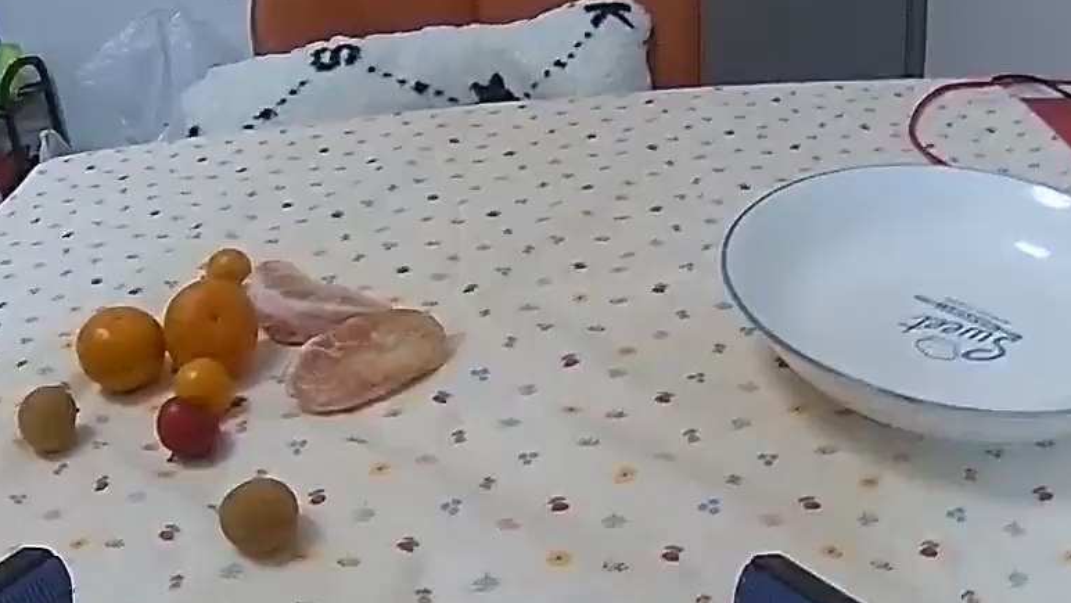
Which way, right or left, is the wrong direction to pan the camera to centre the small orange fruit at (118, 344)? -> right
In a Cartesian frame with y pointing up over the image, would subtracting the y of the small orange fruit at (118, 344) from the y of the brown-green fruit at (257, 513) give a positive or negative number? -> negative
